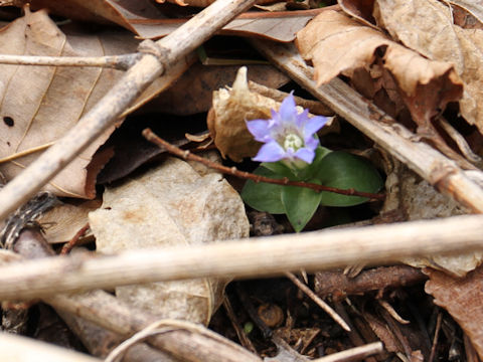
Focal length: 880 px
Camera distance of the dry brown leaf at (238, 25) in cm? 20.4 centimeters
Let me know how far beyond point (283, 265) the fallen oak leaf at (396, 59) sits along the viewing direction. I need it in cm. 3.3 centimeters
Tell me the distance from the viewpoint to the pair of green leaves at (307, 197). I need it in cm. 19.8 centimeters
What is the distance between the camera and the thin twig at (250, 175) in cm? 19.0 centimeters
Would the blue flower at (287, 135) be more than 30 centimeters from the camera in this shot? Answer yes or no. no
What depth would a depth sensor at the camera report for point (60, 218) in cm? 19.9 centimeters
